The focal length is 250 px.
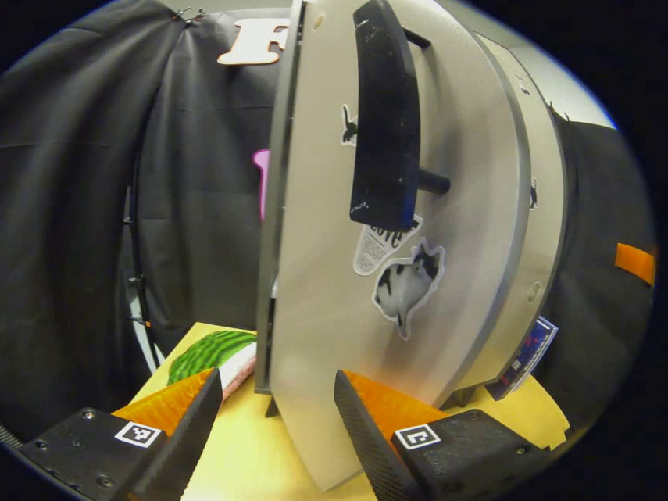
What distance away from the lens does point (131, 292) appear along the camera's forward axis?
544 mm

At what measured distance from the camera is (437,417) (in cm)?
7.7

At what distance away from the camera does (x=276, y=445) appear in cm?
31.3

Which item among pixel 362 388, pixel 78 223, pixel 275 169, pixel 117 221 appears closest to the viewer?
pixel 362 388

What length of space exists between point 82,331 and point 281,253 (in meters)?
0.531

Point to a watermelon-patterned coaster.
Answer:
(209, 355)

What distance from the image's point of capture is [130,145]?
41.5cm

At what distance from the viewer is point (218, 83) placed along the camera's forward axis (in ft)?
1.705

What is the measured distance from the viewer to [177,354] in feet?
1.684

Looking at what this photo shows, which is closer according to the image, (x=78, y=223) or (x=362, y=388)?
(x=362, y=388)

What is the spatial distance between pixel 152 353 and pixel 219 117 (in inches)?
34.76

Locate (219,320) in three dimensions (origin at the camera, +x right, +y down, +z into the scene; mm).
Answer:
(-356, 253, 697)

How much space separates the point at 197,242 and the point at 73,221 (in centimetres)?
36.4

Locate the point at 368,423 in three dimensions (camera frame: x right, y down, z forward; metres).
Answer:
(0.018, 0.077, 0.077)

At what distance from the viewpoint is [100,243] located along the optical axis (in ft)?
1.252

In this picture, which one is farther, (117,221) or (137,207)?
(137,207)

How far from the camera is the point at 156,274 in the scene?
0.553m

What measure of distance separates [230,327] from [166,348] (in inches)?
9.67
